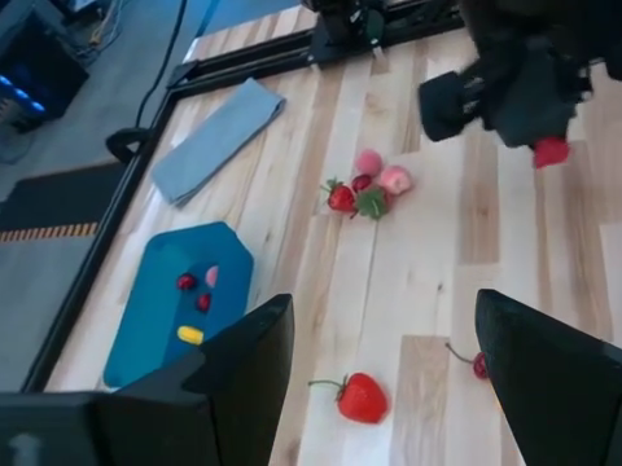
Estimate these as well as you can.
### Say how far the strawberry at [551, 153] is from the surface at [325, 444]. Use cm.
about 31.6 cm

### Out of the strawberry at [551, 153] and the surface at [455, 122], which one is the farther away?
the surface at [455, 122]

### Now find how far the surface at [17, 163] is from the surface at [455, 122]. Use cm.
about 366.9 cm

### If you measured from the camera, would the surface at [270, 207] or the surface at [3, 123] be closer?
the surface at [270, 207]

### Need the camera-distance difference: the surface at [17, 163] minus the surface at [325, 444]. Use cm.
about 283.9 cm

### Can you see whether the surface at [167, 335] or the surface at [182, 215] is farther from the camera?
the surface at [182, 215]

### how far is the surface at [182, 215] from the surface at [270, 207] in real life
Use cm.
about 15.9 cm

